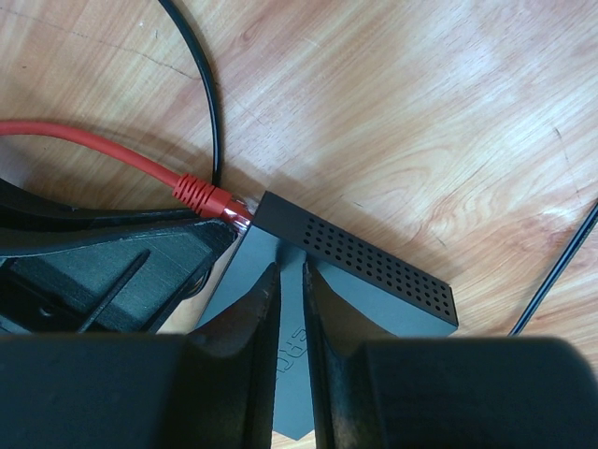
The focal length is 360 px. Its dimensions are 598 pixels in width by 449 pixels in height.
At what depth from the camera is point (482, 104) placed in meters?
0.122

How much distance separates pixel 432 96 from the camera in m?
0.124

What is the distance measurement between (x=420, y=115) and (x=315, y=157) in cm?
4.2

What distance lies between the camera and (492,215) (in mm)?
147

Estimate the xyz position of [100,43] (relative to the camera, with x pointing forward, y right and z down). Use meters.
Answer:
(0.134, -0.073, -0.067)

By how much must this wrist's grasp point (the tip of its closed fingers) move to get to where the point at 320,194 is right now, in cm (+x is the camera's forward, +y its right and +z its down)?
(0.7, 1.2, -3.3)

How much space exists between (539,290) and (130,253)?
180 millimetres

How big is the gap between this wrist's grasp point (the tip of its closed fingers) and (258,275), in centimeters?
1.6

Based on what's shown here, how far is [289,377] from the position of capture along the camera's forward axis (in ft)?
0.630

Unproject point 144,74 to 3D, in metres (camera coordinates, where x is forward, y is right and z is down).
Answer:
(0.138, -0.058, -0.057)

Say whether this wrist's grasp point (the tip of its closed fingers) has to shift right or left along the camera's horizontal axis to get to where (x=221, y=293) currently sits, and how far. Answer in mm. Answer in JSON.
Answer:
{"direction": "left", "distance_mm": 32}

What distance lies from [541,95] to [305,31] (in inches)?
3.17

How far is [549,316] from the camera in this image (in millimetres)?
173

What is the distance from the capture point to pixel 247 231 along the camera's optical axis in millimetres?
144

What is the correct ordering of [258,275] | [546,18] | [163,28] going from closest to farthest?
[546,18], [163,28], [258,275]

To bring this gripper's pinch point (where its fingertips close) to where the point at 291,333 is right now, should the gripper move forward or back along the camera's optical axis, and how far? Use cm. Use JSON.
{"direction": "forward", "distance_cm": 2.3}

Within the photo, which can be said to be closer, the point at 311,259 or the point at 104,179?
the point at 311,259

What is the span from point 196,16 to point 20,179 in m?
0.132

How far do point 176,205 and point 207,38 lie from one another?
0.079 metres

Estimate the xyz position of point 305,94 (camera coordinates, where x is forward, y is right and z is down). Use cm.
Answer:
(13.1, 0.4, -4.7)

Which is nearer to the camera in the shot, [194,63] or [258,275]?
[194,63]

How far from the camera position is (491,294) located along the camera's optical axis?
0.563ft

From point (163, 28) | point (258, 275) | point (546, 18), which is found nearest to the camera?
point (546, 18)

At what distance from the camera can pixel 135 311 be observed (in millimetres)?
153

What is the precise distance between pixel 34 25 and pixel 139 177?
68mm

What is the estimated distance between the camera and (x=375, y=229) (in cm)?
16.2
